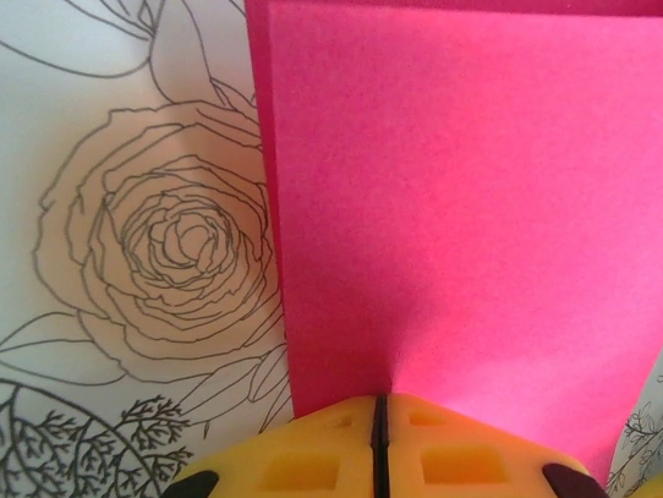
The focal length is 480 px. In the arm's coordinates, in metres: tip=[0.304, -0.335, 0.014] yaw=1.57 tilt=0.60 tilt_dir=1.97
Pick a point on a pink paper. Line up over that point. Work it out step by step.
Pink paper: pixel (505, 167)
Spot straight below the gripper: (377, 413)
Error right in the image ≈ 0.018 m
Error up in the image ≈ 0.048 m
Image right, in the arm's axes = (cos(yaw), sin(yaw)) = (cos(1.57), sin(1.57)) = (0.001, 1.000)
Image up, in the arm's axes = (-sin(yaw), cos(yaw)) = (-1.000, 0.001)
Move = error right · image right + error up · image up = 0.018 · (0.001, 1.000) + 0.048 · (-1.000, 0.001) = (-0.048, 0.018) m
Goal = tip + move = (0.304, -0.335) + (-0.048, 0.018) = (0.256, -0.317) m
Distance to move = √((-0.048)² + 0.018²) = 0.051 m
Lined up already (within 0.02 m)? 0.051 ≥ 0.02, so no
